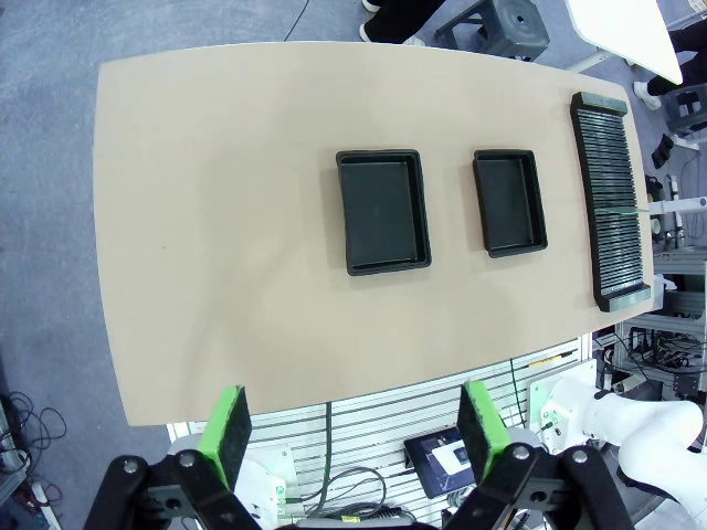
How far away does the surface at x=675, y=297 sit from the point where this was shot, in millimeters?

~1718 mm.

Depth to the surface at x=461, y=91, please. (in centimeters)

~66.8 cm.

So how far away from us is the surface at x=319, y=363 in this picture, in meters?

~0.615 m.

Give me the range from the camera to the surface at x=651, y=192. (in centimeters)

~203.0 cm.

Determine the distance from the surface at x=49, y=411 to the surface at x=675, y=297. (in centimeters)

~314.5 cm.

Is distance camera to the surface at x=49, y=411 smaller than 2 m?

Yes.

